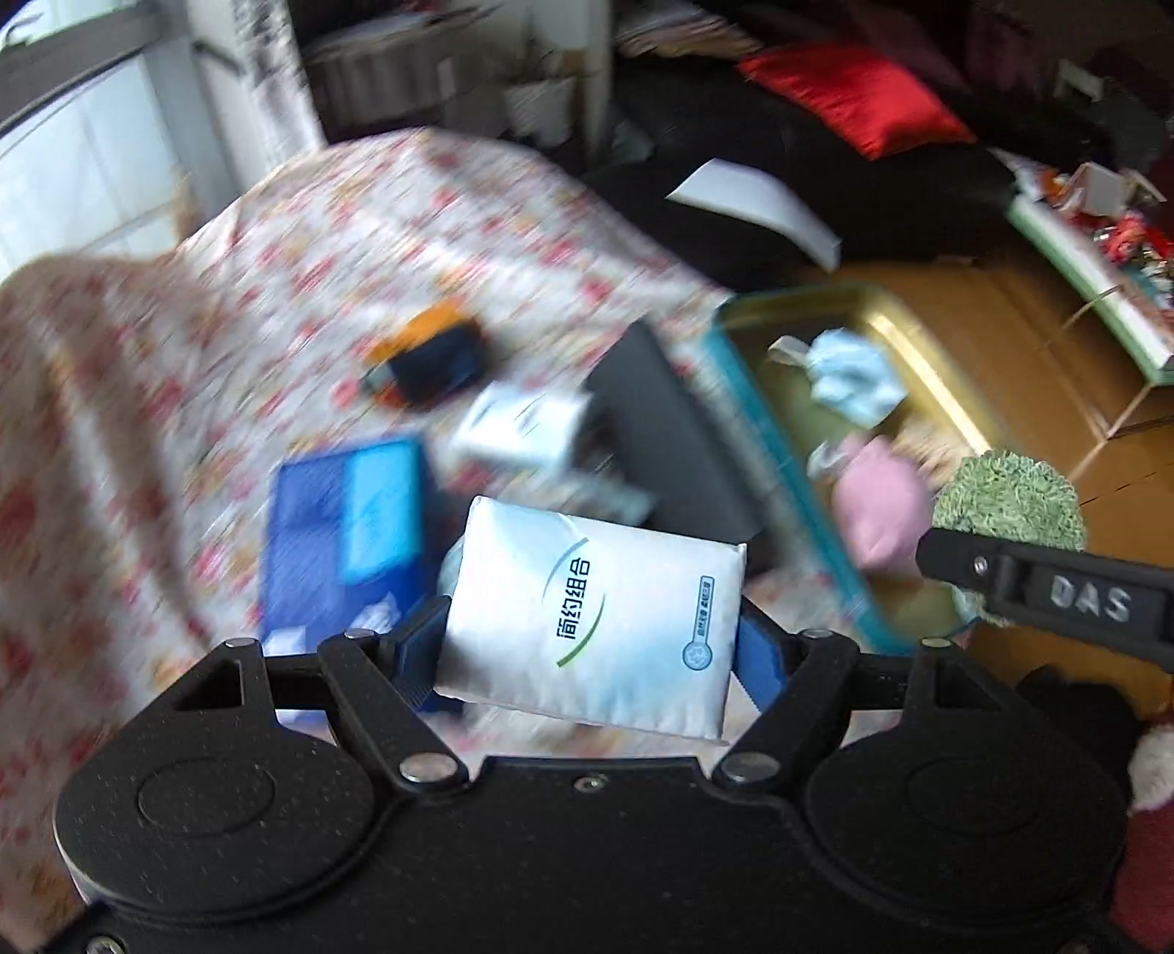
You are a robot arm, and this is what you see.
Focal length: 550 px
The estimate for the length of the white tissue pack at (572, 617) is 61 mm.
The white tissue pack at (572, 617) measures 43 mm across.
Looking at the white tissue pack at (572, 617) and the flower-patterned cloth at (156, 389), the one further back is the flower-patterned cloth.
